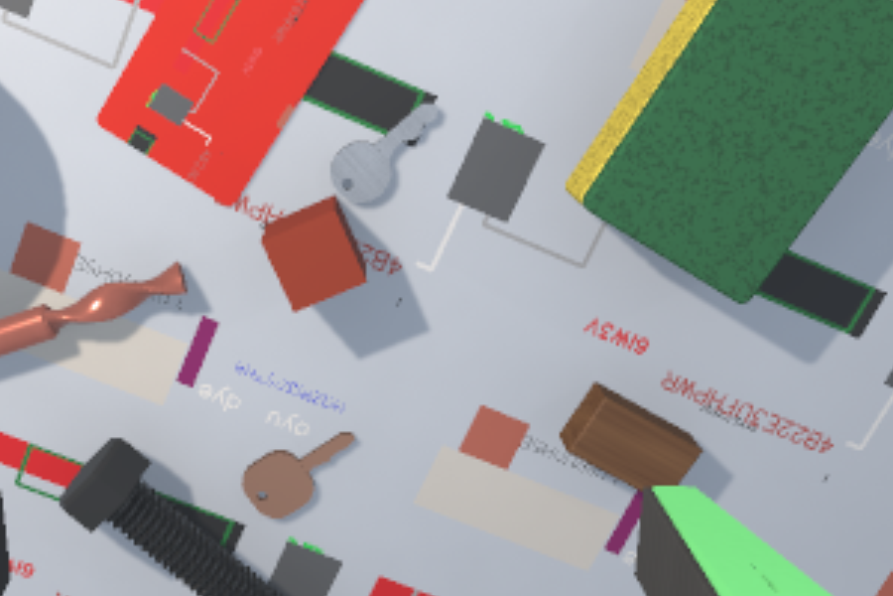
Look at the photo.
Determine if the key @ (287, 478) is positioned left of the end effector. Yes
Where is the drill bit left-right relative to the gripper fingers, and how far? Left: 3.7 inches
Where is the sponge @ (751, 108) left-right relative to the gripper fingers, and how far? Right: 5.1 inches
what correction lines the end effector up with the card? horizontal and vertical Left: 1.2 inches, up: 1.0 inches
Follow the gripper's pointing line: does it get within 0.4 inches of the key @ (376, 156)? No
how do i move the hand so it points straight at the point at (558, 105), left/right and up/down Right: 3.1 inches, up: 0.3 inches
How much more forward travel do the fingers need to be level with the card? 10.2 inches
How far the fingers are from the cube @ (314, 254)? 9.2 inches
